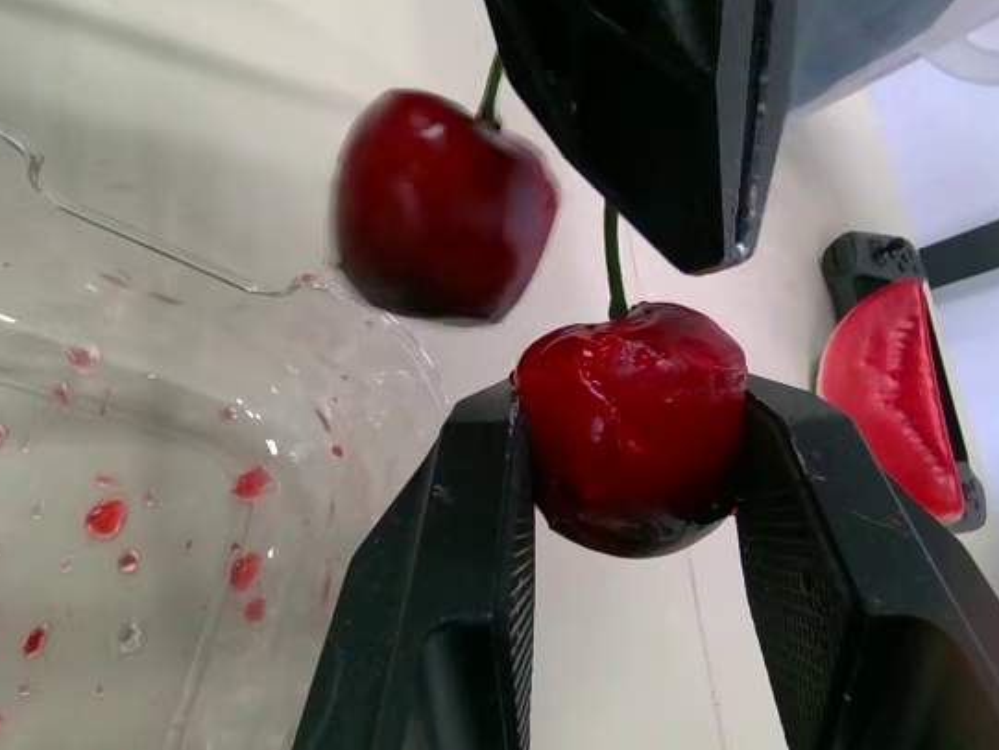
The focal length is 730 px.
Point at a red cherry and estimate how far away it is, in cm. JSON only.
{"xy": [632, 401], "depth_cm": 8.0}
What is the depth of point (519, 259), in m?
0.096
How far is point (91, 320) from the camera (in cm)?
18.7
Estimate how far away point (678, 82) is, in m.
0.068
